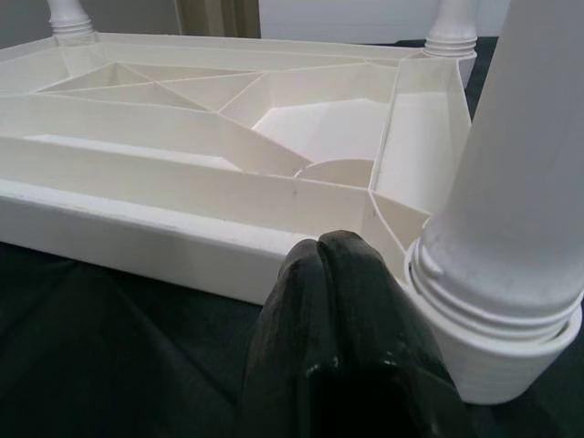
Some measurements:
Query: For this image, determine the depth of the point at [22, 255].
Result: roughly 17.6 cm
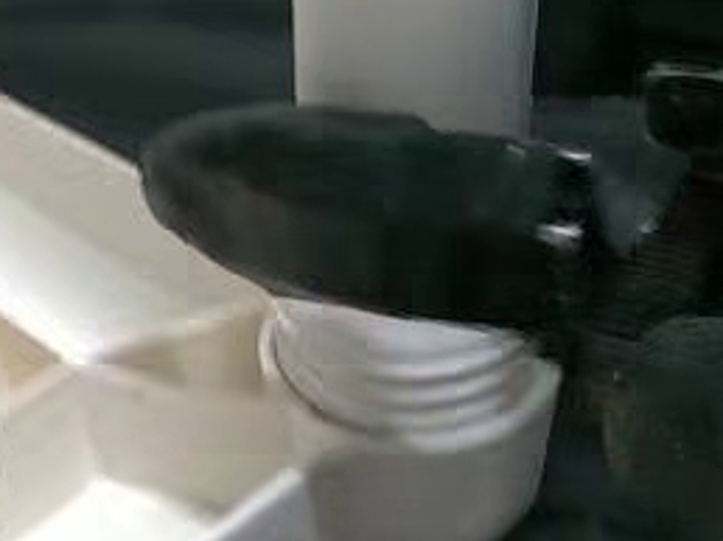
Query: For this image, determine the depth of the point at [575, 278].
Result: roughly 14.1 cm
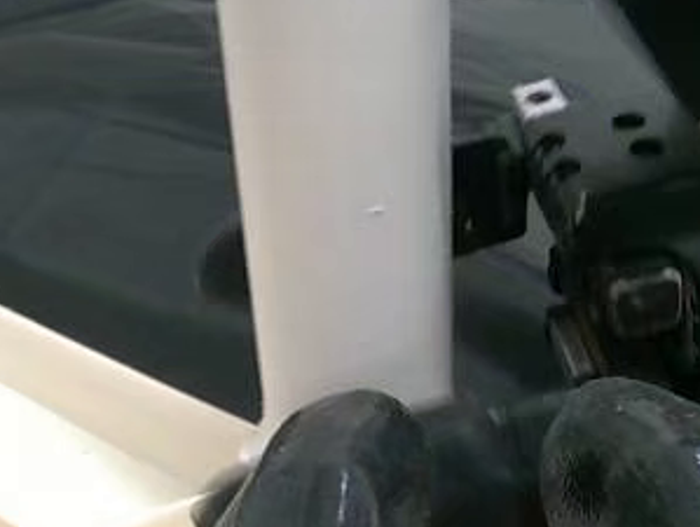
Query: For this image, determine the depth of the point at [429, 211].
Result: roughly 15.6 cm
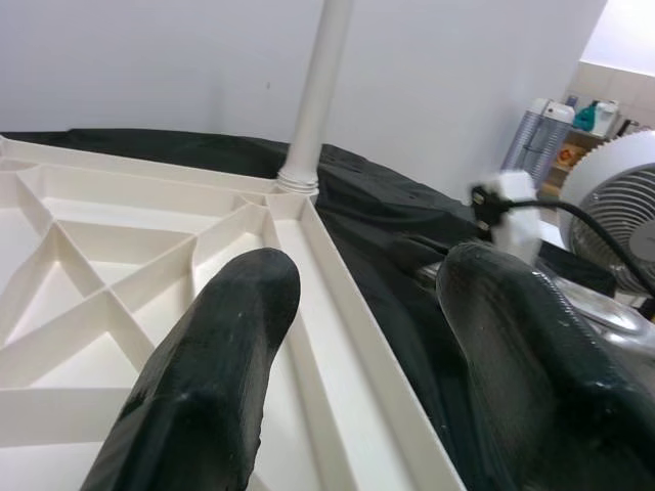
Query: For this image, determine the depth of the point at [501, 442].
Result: roughly 6.8 cm
